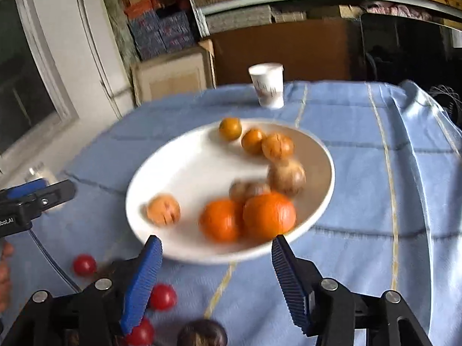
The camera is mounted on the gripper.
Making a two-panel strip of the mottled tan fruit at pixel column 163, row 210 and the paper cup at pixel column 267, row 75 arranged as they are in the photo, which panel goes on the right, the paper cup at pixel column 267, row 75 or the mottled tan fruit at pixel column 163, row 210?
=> The paper cup.
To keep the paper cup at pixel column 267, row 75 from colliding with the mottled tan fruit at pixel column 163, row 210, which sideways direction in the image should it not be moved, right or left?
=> Left.
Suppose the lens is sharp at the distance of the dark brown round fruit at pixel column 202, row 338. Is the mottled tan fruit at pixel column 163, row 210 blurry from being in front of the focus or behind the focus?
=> Behind the focus.
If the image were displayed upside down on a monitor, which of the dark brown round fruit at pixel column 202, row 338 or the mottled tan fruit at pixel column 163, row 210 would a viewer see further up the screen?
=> The dark brown round fruit.
